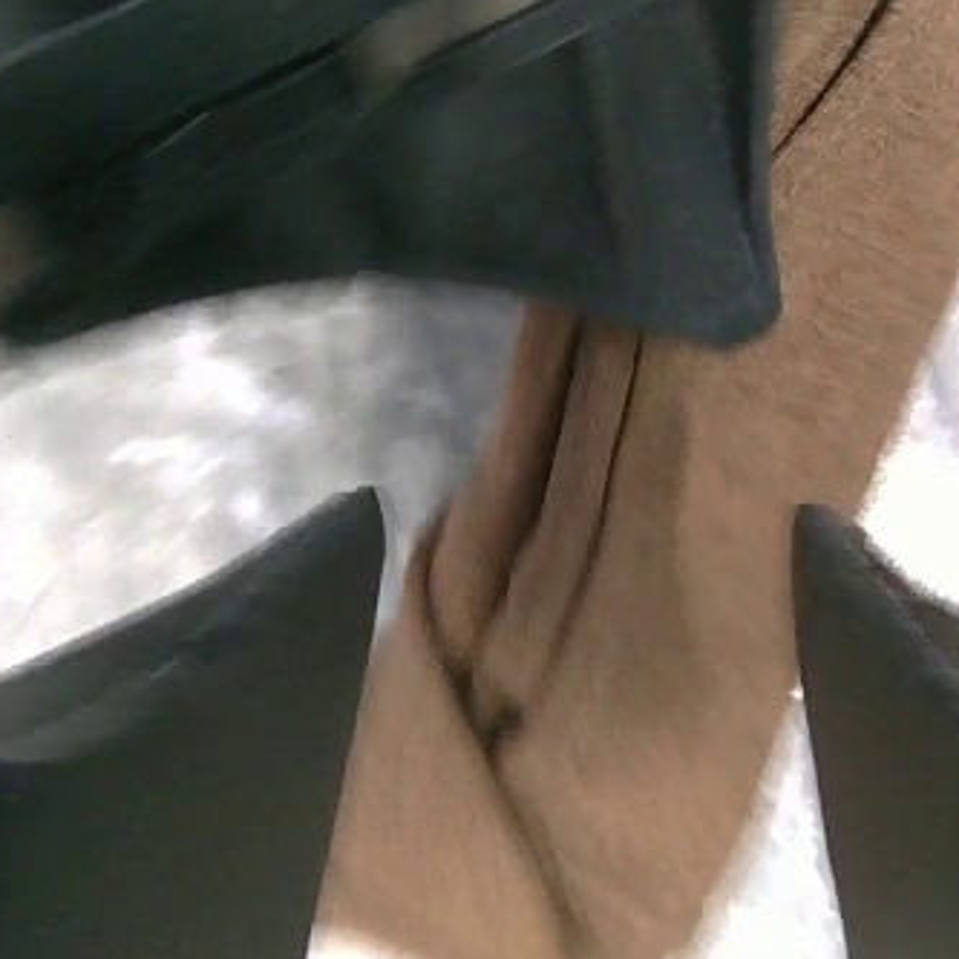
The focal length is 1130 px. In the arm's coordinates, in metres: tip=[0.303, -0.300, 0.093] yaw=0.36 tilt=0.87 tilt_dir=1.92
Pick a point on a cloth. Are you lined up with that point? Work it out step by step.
Cloth: pixel (580, 689)
Where the gripper would land if lowered vertically: (593, 486)
Gap right in the picture ~ -0.002 m
Gap up in the picture ~ -0.040 m
Picture right, in the arm's axes = (cos(yaw), sin(yaw)) = (cos(0.36), sin(0.36)) = (0.936, 0.352)
Picture up, in the arm's axes = (-sin(yaw), cos(yaw)) = (-0.352, 0.936)
Move = gap right * picture right + gap up * picture up = -0.002 * (0.936, 0.352) + (-0.040) * (-0.352, 0.936) = (0.012, -0.038) m
Target = tip + move = (0.303, -0.300) + (0.012, -0.038) = (0.315, -0.338) m
Distance to move = sqrt(0.012**2 + (-0.038)**2) = 0.040 m
Lined up (within 0.02 m)? 0.040 >= 0.02, so no
